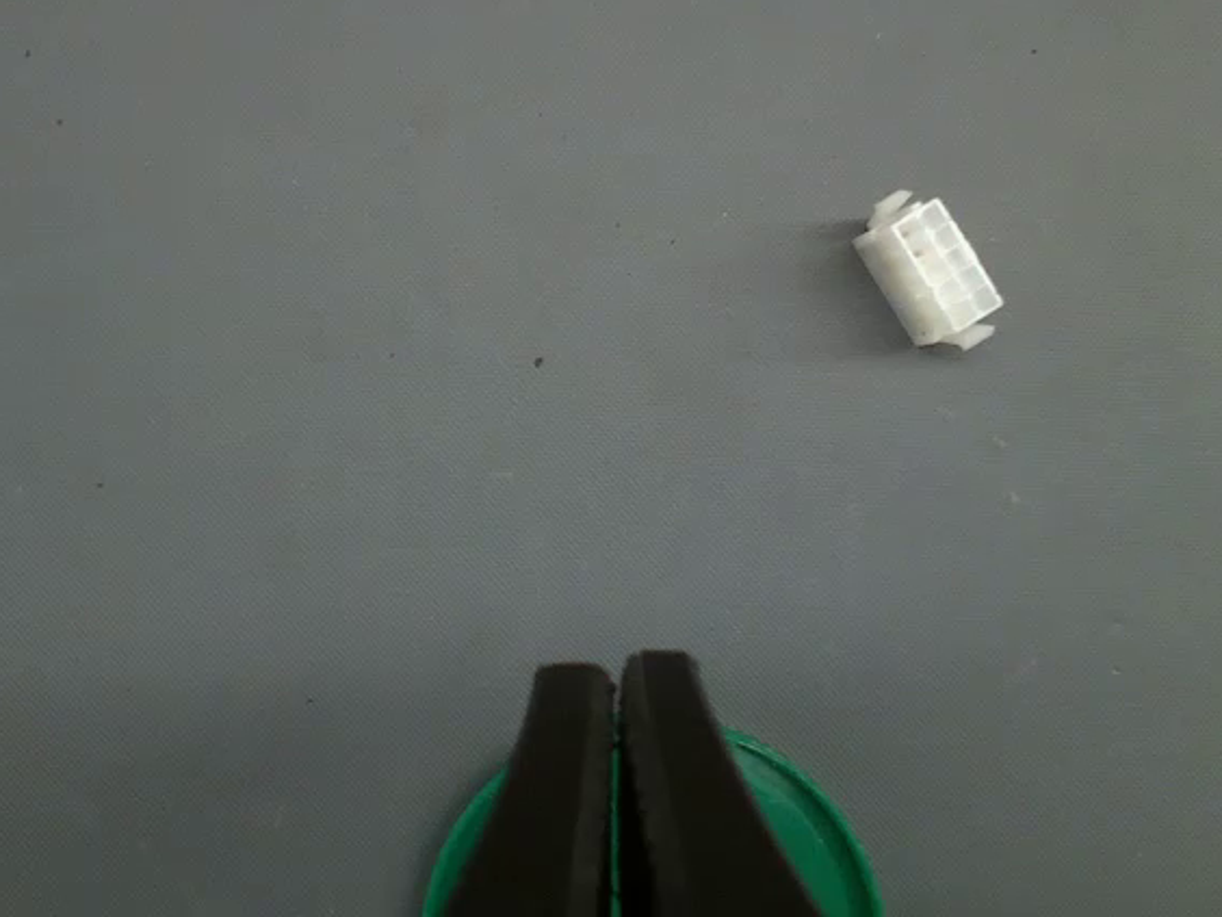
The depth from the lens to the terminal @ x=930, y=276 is 23.7 cm.
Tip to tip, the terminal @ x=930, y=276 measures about 3.2 cm.
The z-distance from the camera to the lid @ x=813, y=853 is 25.4 cm.
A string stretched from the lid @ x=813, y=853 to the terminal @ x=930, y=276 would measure 11.2 cm.
